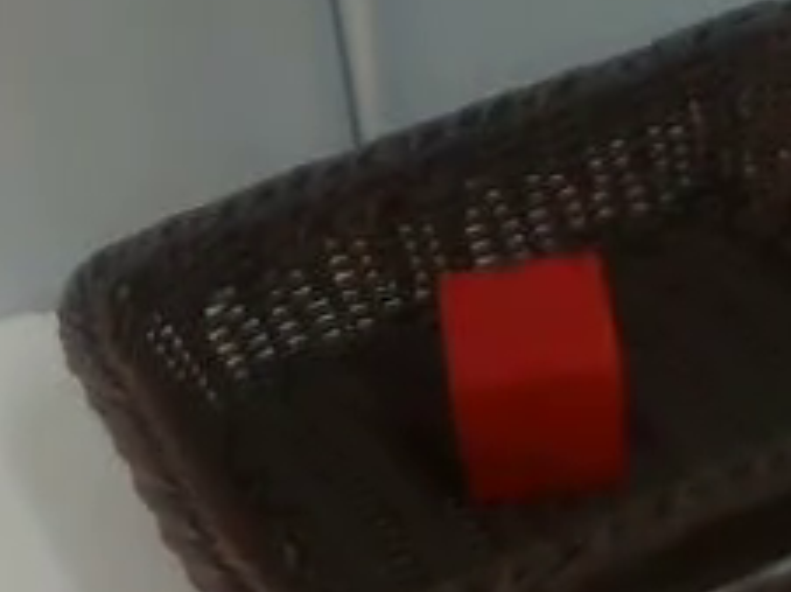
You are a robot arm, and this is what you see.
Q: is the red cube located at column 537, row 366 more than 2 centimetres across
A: Yes.
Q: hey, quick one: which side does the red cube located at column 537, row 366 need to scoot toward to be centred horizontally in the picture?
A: Left.
